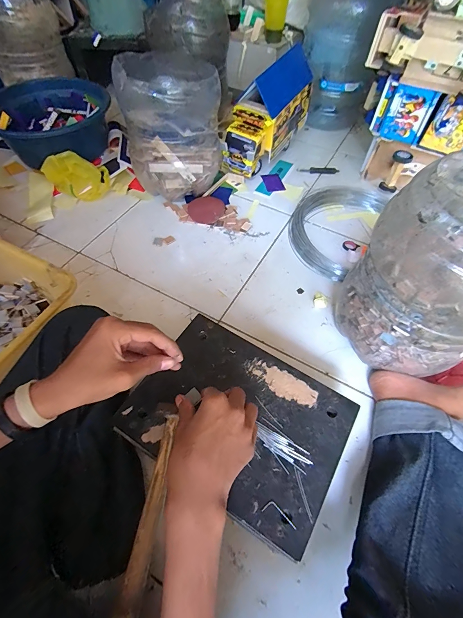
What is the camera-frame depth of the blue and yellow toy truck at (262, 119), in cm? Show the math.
Edge pixels: (304, 54), (223, 167)
Real size across the line of sight ≈ 40.8 cm
Size in pixels = sqrt((304 - 223)^2 + (167 - 54)^2) = 139 px
Focal length ≈ 310 px
Depth = focal length * real size / size in pixels = 310 * 40.8 / 139 = 91.0 cm
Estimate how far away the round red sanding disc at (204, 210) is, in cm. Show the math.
Edge pixels: (186, 208), (226, 208)
Real size across the line of sight ≈ 10.6 cm
Size in pixels = 226 - 186 = 40 px
Depth = focal length * real size / size in pixels = 310 * 10.6 / 40 = 82.2 cm
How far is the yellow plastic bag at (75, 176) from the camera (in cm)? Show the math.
Edge pixels: (43, 161), (108, 192)
Real size across the line of sight ≈ 19.4 cm
Size in pixels = sqrt((108 - 43)^2 + (192 - 161)^2) = 72 px
Depth = focal length * real size / size in pixels = 310 * 19.4 / 72 = 83.5 cm
